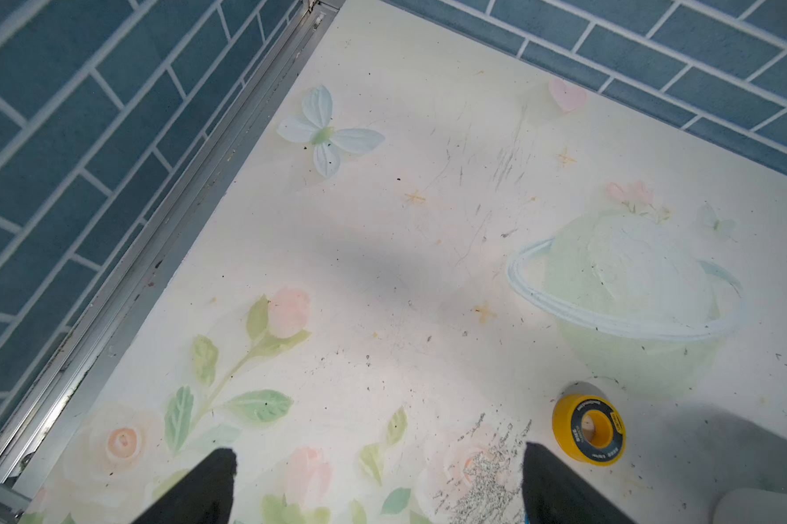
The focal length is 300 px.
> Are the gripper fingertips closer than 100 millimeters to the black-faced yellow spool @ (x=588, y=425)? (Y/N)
N
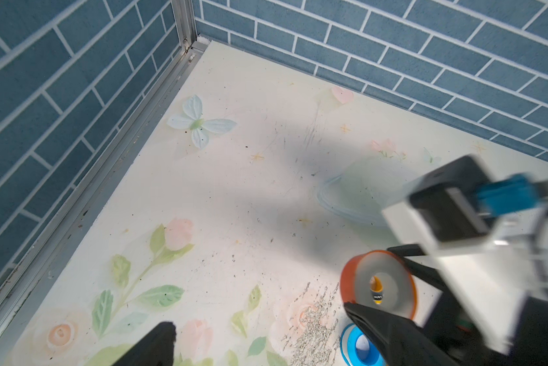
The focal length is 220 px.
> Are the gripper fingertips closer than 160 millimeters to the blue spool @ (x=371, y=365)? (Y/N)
N
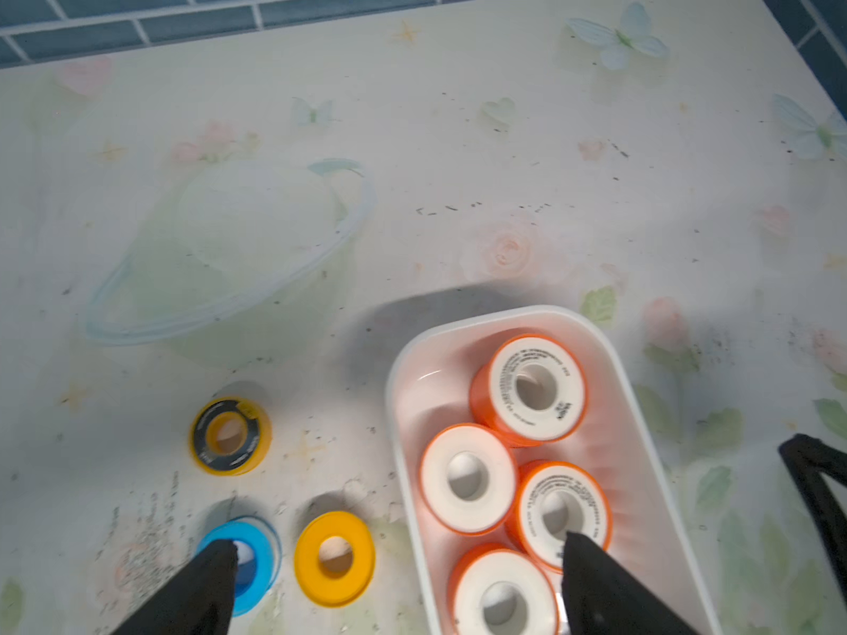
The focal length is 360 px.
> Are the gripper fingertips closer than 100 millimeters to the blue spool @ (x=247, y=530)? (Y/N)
N
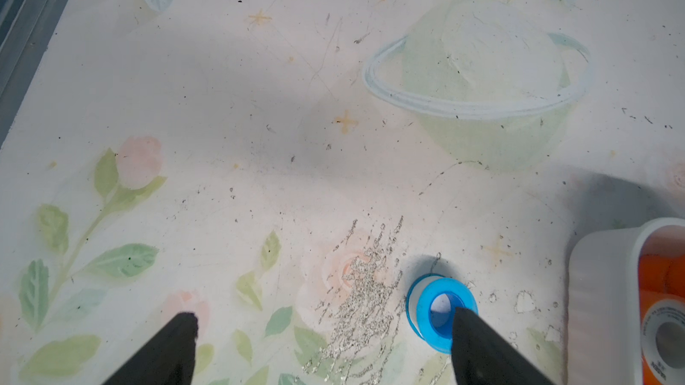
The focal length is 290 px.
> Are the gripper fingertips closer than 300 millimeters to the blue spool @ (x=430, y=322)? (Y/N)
Y
